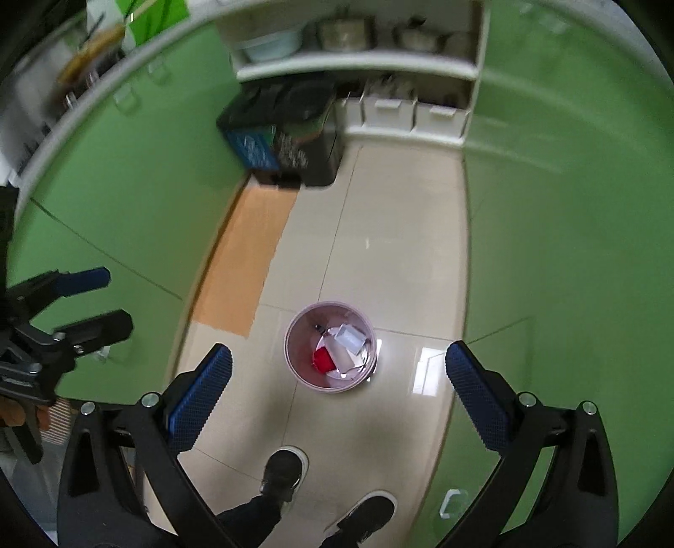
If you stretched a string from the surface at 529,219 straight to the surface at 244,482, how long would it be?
That's roughly 1.045 m.
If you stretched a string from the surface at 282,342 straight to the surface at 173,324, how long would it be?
That's roughly 0.413 m.
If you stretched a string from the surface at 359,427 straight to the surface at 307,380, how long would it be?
That's roughly 0.242 m.
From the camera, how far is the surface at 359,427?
The surface at 359,427 sits about 0.651 m away.
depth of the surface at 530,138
The depth is 0.316 m.
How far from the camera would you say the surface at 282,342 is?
I'd estimate 0.787 m.
